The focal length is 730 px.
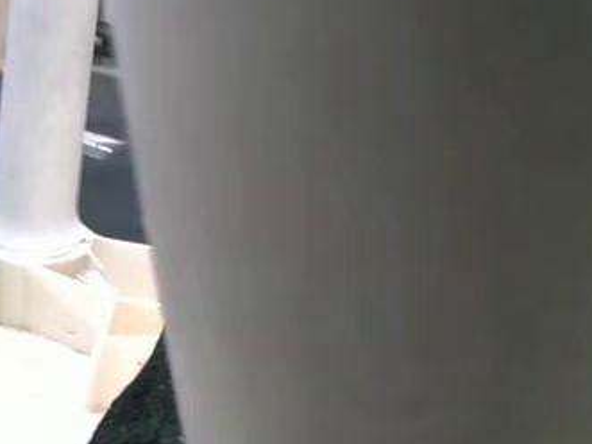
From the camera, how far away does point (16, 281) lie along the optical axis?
293mm

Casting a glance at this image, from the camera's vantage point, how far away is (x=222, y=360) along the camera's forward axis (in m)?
0.061

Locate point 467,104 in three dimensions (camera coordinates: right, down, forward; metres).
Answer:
(0.011, -0.008, 0.046)

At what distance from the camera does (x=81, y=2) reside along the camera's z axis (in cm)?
32.9

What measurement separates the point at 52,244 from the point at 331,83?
0.285 metres

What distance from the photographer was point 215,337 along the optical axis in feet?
0.200

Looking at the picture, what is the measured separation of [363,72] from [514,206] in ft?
0.044

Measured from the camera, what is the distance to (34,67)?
335 mm

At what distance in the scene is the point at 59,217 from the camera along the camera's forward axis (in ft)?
1.064

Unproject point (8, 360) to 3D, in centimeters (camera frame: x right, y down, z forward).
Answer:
(-10.5, 5.0, 27.1)

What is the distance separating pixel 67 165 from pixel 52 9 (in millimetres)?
71

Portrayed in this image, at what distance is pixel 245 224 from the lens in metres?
0.054

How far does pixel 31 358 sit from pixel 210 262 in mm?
240

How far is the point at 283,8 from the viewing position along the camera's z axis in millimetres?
47

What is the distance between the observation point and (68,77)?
33.9 cm

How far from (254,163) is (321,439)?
2.4 centimetres

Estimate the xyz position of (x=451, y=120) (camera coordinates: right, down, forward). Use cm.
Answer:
(1.0, -0.7, 4.6)
